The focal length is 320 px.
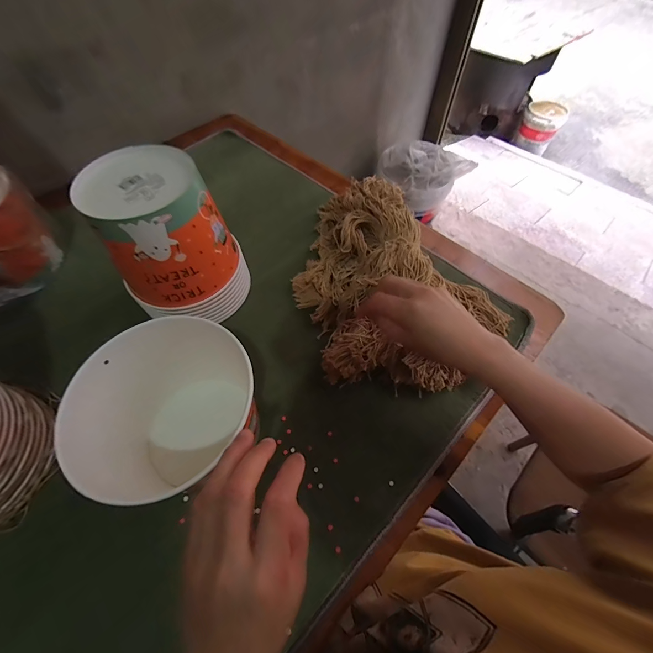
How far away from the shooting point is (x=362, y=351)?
15.97 inches

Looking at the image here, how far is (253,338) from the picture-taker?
0.454m

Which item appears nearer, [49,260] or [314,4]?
[49,260]

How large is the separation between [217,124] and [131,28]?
0.661 feet

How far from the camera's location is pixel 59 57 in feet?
1.763

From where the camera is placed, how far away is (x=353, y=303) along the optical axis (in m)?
0.441

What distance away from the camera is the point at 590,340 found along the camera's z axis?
121.8cm

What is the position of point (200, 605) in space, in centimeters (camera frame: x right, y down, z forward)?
(-7.3, 16.3, 18.4)

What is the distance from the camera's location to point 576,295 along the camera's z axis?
1.331 m

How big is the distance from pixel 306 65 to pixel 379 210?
0.701 metres

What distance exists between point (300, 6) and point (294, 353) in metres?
0.862

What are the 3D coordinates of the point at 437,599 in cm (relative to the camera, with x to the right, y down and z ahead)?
(8.3, 20.4, 23.6)

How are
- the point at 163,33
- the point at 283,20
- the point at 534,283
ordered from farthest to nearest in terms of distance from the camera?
the point at 534,283 → the point at 283,20 → the point at 163,33

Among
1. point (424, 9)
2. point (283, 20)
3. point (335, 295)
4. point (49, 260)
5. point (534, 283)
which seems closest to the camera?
point (335, 295)

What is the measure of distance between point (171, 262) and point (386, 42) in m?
1.098

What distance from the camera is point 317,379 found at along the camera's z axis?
42.4 centimetres

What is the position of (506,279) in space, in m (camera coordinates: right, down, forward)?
(0.296, -0.077, 0.519)

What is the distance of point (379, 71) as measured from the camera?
1.054m

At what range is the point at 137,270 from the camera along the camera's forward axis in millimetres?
365

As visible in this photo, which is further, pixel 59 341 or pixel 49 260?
pixel 49 260

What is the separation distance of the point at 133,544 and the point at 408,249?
22.28 inches

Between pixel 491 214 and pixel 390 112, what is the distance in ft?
2.819
